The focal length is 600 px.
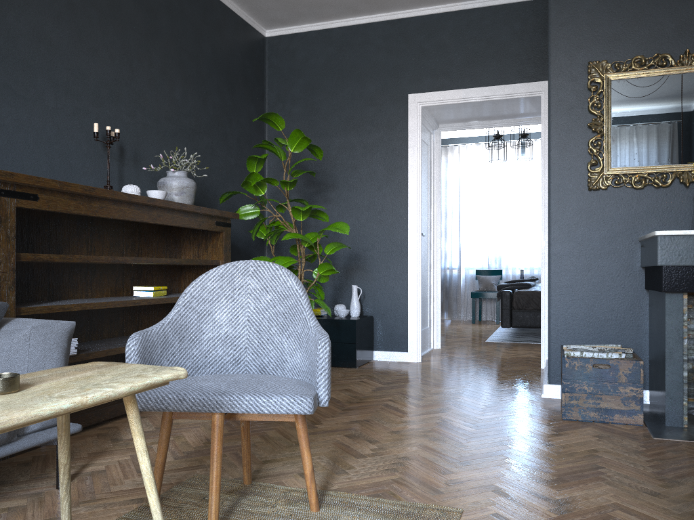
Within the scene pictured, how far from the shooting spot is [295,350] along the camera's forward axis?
2.06 meters

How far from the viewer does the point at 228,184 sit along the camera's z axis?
4.94m

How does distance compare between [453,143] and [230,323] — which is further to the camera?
[453,143]

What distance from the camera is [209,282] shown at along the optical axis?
7.00ft

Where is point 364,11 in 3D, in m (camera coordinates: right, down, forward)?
(0.15, -2.21, 5.14)

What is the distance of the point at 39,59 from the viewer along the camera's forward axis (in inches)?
123

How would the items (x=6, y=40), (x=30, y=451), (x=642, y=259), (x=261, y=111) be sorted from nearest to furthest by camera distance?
(x=30, y=451) → (x=6, y=40) → (x=642, y=259) → (x=261, y=111)

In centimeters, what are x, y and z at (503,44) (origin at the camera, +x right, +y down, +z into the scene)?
(128, -183, 488)

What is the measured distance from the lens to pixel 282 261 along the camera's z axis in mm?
4136

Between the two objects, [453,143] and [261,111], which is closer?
[261,111]

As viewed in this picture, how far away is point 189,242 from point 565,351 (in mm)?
2570

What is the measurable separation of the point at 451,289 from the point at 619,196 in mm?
6018

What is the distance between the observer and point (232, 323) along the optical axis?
84.3 inches

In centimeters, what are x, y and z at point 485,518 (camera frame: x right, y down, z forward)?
(43, 78, 187)

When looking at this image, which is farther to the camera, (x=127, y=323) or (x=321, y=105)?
(x=321, y=105)

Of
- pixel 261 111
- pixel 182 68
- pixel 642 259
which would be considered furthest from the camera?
pixel 261 111

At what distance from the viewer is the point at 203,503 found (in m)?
1.98

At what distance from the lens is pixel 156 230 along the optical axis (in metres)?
3.98

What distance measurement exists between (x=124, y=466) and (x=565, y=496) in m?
1.65

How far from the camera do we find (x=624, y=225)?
3551mm

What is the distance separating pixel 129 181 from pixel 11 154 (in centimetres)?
87

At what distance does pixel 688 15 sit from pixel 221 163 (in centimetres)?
334

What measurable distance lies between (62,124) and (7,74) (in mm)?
385
